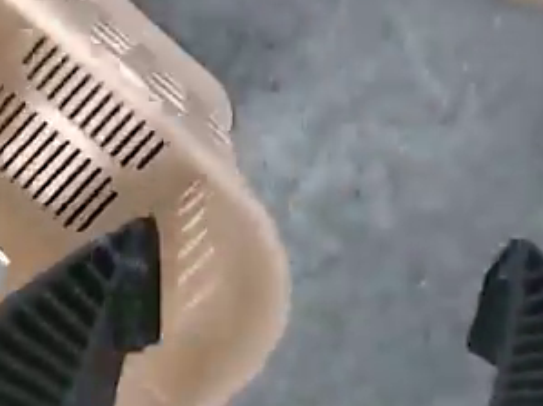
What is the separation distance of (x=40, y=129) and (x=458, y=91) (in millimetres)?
135

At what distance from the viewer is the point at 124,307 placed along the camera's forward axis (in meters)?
0.12

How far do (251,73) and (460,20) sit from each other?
0.07 metres

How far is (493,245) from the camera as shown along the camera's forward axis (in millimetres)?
280

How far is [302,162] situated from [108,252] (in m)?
0.15

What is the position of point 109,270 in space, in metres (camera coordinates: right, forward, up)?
(-0.023, 0.119, -0.010)

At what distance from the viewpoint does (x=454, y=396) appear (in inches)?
11.52

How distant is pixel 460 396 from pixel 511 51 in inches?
4.56

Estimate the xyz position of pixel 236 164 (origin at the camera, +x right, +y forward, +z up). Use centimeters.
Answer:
(-1.1, 26.8, 1.3)

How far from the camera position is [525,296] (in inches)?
4.59

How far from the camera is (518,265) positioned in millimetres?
122

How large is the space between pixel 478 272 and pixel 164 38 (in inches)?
5.03

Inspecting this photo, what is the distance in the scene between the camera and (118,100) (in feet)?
0.86

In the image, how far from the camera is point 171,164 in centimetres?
26.8

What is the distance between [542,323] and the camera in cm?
11.1

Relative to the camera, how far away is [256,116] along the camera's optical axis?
265 mm

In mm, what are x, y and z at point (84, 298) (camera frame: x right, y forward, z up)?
(-25, 111, -13)
